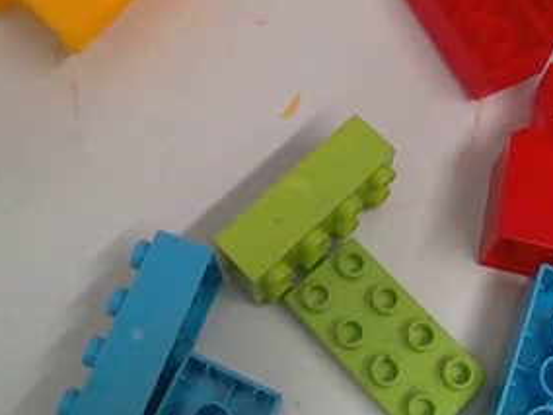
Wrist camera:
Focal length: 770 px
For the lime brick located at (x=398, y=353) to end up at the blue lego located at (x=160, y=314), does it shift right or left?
Left.
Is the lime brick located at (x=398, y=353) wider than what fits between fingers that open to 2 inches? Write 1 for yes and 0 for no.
0
